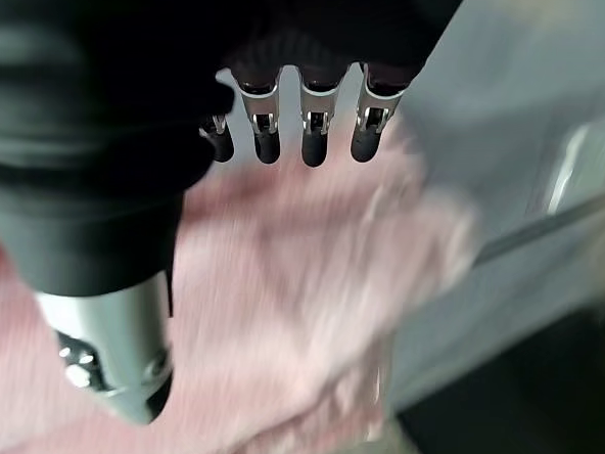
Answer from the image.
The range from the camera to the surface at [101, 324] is 6 centimeters.
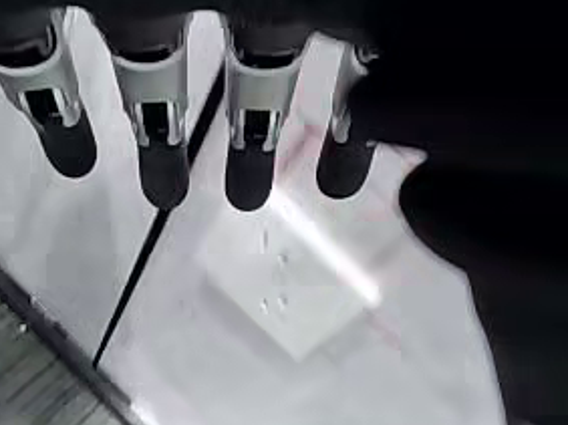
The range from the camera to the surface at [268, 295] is 44 centimeters.
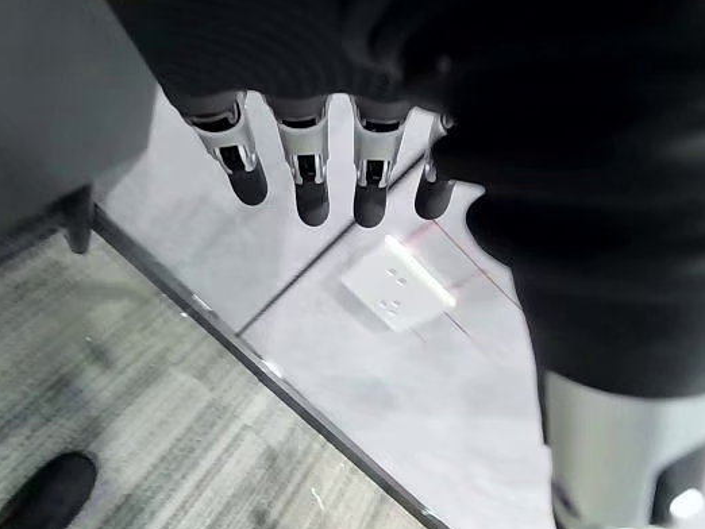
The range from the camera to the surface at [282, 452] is 63 centimeters.
